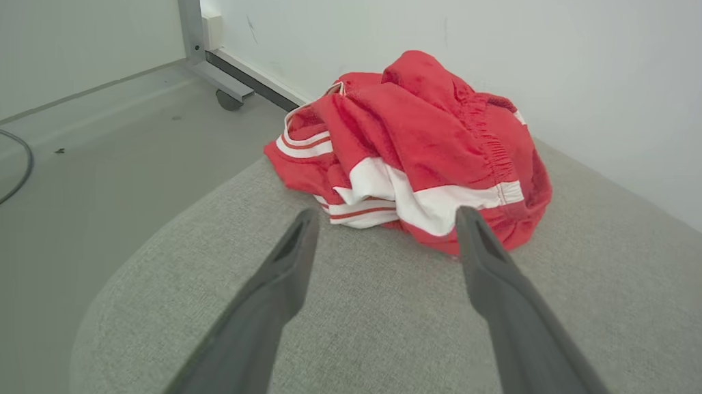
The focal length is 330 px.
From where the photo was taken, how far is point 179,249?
0.850 feet

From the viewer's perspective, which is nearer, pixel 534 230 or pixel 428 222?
pixel 428 222

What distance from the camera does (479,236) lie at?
0.090m

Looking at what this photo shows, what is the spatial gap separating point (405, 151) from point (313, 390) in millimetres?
168

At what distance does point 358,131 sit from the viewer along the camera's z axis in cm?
25.9

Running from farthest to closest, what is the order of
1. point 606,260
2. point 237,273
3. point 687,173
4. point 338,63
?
point 338,63, point 687,173, point 606,260, point 237,273

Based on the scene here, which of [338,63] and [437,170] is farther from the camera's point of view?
[338,63]

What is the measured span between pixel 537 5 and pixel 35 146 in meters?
0.973

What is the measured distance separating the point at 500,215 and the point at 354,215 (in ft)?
0.373

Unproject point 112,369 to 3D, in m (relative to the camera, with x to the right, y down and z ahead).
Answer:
(-0.144, 0.105, 0.203)

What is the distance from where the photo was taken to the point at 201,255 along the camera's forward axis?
0.838 feet

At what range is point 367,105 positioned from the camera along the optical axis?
264mm

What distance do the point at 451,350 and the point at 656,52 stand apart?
546mm

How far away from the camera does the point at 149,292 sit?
0.237m

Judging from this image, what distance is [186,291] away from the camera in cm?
23.7

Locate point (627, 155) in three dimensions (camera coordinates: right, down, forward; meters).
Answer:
(0.480, -0.073, 0.524)

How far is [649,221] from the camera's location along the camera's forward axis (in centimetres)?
35.9

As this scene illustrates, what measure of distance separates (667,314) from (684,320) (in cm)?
1.9

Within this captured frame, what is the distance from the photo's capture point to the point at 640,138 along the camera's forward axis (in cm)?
50.2

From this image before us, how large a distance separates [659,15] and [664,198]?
0.306 m

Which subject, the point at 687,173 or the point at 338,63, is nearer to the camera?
the point at 687,173

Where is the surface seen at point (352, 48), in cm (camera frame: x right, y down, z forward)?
(0.3, -31.0, 70.1)

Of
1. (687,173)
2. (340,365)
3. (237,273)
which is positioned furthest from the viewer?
(687,173)
